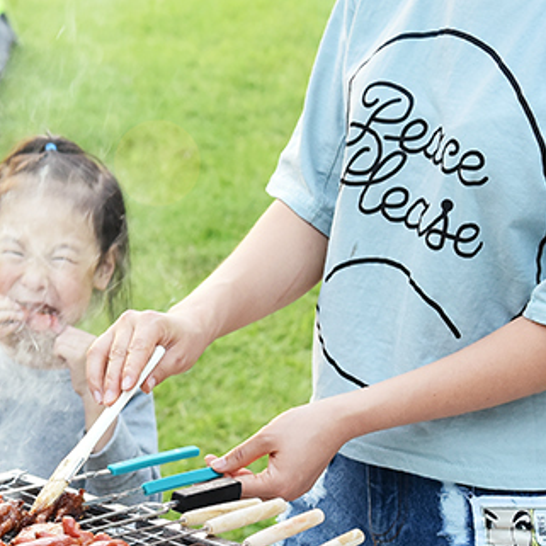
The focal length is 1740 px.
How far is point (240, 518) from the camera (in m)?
1.715
